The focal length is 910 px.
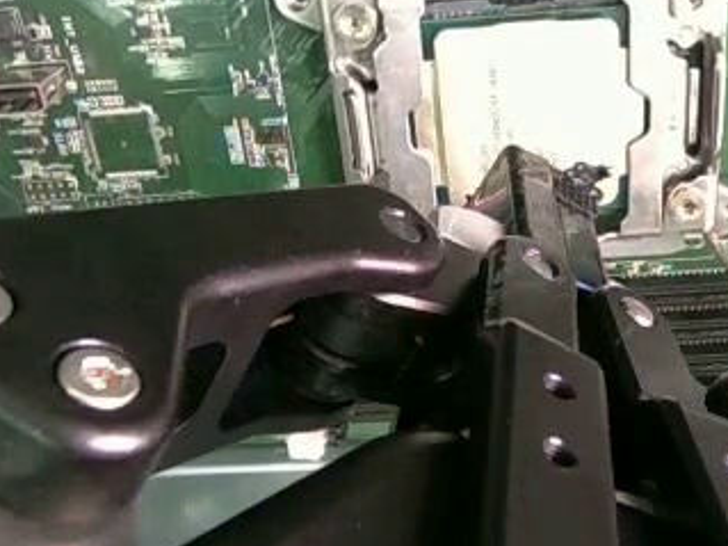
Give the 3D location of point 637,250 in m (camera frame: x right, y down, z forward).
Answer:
(0.065, -0.005, 0.208)

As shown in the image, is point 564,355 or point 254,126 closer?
point 564,355

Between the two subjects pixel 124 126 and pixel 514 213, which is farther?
pixel 124 126

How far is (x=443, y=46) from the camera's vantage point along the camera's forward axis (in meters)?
0.185

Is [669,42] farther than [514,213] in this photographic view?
Yes

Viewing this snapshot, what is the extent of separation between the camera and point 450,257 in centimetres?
12.3

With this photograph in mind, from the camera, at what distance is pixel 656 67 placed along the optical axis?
18.1 cm

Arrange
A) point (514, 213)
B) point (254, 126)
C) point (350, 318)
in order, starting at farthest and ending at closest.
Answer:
point (254, 126)
point (514, 213)
point (350, 318)

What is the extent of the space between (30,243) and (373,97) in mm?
119

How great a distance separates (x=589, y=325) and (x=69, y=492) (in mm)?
77

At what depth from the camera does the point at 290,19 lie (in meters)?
0.194

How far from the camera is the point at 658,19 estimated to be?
6.95 inches

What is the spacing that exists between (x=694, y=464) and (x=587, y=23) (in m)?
0.114

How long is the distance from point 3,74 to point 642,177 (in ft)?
0.465

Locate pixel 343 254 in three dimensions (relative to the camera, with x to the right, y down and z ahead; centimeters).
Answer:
(-0.2, -0.2, 10.4)

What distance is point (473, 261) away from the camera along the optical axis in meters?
0.126

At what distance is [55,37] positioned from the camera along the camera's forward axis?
0.204 m

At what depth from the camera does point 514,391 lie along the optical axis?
9.0 cm

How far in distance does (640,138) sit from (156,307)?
5.30 inches

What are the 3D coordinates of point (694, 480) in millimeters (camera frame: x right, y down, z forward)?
(34, 21, 89)

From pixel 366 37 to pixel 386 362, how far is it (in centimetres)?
9.6

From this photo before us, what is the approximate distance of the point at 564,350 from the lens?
0.333ft

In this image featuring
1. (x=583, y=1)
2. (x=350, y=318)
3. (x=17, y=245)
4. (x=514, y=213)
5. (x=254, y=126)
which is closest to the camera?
(x=17, y=245)
